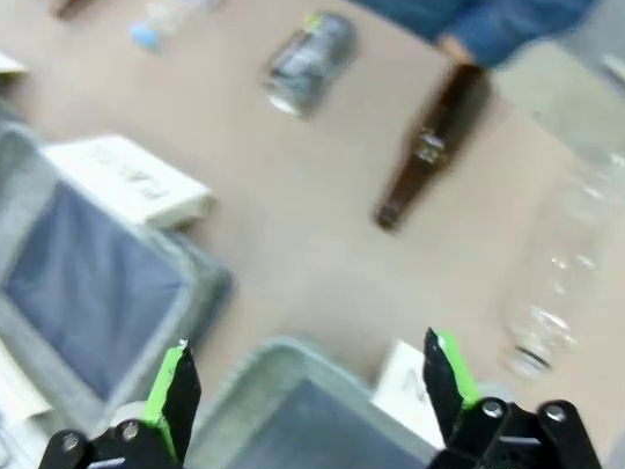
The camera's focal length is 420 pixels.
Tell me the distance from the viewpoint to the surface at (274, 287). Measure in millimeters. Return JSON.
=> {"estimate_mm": 401}
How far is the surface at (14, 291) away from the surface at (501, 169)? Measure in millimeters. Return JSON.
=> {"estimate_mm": 568}
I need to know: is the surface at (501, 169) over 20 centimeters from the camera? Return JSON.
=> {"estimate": true}
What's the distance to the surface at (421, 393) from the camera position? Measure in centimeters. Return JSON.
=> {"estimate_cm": 30.6}
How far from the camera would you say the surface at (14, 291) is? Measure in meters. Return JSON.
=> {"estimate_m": 0.408}
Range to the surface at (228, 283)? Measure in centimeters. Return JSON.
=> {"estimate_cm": 39.8}
